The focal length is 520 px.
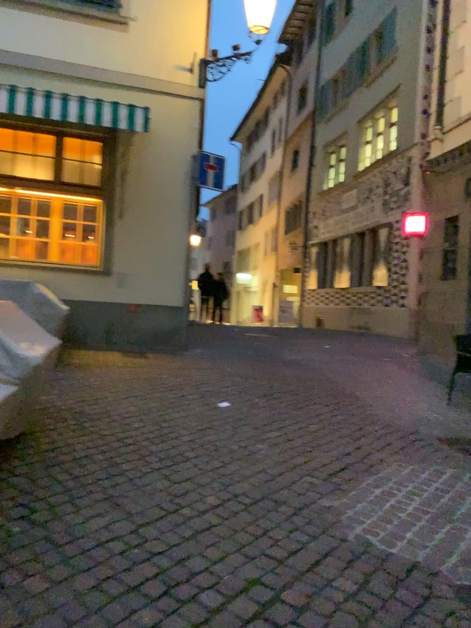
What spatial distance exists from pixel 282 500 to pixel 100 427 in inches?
62.3

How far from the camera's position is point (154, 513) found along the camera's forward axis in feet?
8.96

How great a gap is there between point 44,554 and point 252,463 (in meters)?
1.63

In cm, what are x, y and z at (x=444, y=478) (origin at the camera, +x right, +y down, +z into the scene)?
(148, 121, 368)

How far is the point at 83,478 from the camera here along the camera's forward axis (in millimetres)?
3035

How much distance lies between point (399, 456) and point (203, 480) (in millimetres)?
1710

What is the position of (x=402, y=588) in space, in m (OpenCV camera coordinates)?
(0.73, 1.23, 2.29)

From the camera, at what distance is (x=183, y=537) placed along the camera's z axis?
2527mm

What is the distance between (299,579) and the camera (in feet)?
7.48

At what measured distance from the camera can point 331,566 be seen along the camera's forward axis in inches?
94.5

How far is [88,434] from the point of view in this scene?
148 inches

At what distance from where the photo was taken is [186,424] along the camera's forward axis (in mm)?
4266

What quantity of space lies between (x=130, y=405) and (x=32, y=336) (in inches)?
55.3

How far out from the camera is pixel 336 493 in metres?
3.23

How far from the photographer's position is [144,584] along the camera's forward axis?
2131mm

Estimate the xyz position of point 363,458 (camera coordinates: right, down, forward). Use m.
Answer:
(0.96, 1.13, 3.91)
